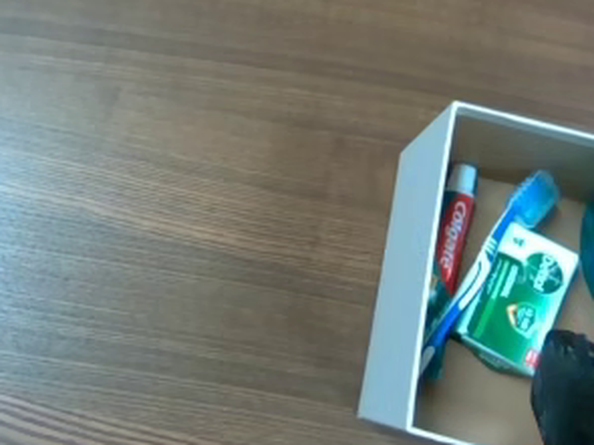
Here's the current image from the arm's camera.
### What camera-frame translation would place the green soap pack seen at x=502, y=327 exactly where the box seen at x=472, y=409 is (left/right, up/down, forward/back)?
Left 1.5 cm / down 5.7 cm / forward 0.9 cm

### Robot gripper fingers open to 3.6 cm: is the green soap pack seen at x=502, y=327 narrow enough to fit between them? Reply YES or NO.
NO

### The green soap pack seen at x=502, y=327 stays where it is. Does the red Colgate toothpaste tube seen at x=462, y=178 need to move up or down in the image to get there?
Down

